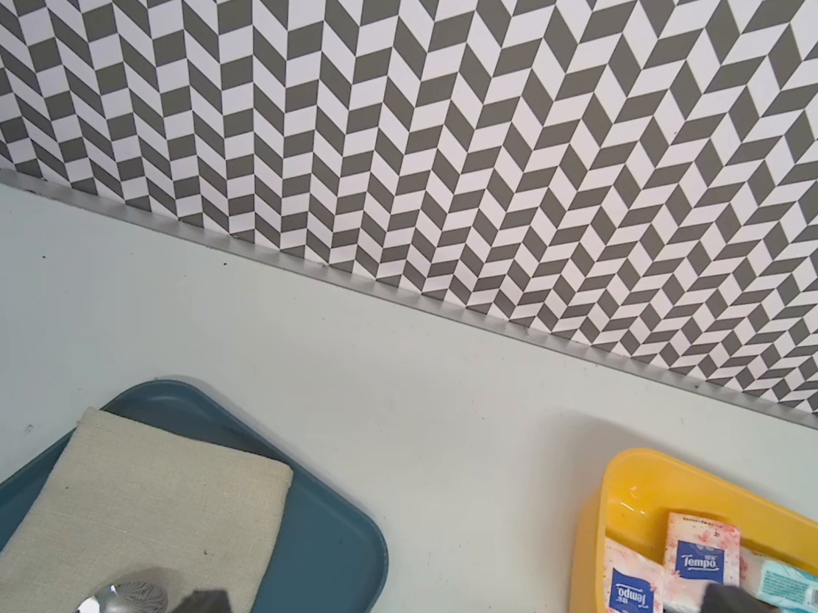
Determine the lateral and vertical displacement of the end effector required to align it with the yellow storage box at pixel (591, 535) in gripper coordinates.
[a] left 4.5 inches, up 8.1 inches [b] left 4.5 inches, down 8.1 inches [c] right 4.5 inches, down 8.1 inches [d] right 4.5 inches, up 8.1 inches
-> [c]
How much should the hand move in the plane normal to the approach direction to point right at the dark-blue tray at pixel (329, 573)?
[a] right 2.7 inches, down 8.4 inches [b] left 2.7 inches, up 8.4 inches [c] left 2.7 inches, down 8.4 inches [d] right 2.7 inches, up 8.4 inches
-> [c]
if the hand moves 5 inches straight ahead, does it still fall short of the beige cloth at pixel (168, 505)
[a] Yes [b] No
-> [a]
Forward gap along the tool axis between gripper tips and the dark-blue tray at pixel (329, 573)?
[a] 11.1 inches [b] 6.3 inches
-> [b]
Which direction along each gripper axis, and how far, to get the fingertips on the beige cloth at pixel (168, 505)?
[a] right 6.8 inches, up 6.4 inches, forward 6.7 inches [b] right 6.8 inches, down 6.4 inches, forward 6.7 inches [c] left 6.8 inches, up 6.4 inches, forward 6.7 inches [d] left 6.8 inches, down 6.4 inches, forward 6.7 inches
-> [d]
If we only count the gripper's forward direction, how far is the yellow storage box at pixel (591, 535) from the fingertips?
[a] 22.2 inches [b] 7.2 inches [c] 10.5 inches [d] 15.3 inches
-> [b]
